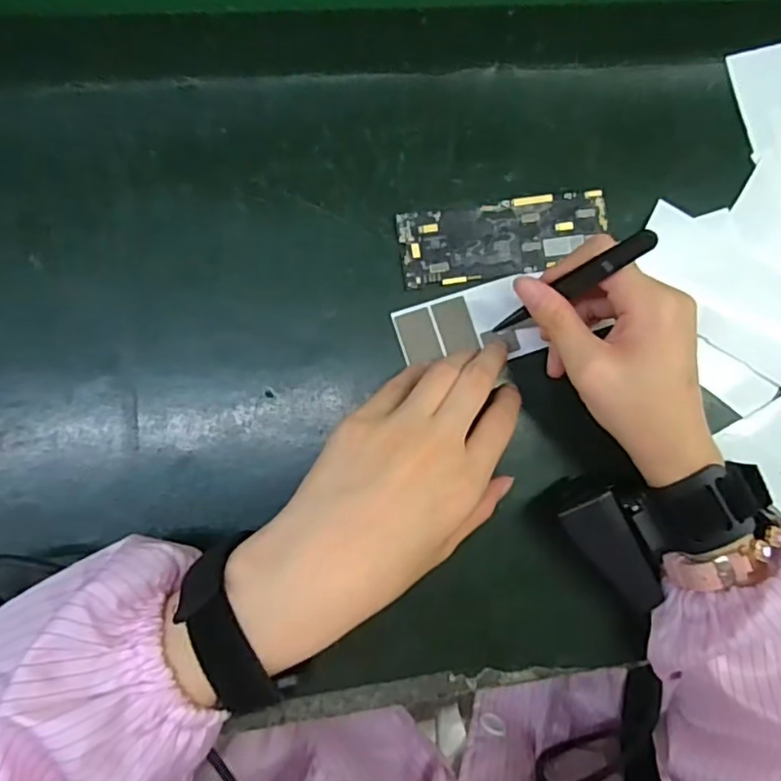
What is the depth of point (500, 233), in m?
0.353
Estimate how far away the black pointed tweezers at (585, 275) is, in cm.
30.6
